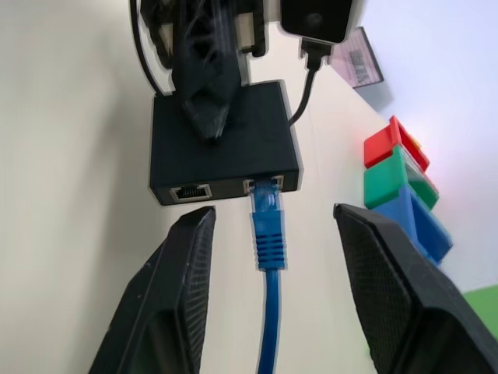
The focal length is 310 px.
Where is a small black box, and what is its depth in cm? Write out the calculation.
Location: (192, 169)
Edges: (151, 151), (292, 135)
Size in the image = √((292 − 151)² + (151 − 135)²) = 142 px
True size ≈ 5.8 cm
Distance = focal length × true size / size in the image = 310 × 5.8 / 142 = 12.7 cm
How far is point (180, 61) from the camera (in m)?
0.127
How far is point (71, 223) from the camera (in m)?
0.197
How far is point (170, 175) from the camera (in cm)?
12.1
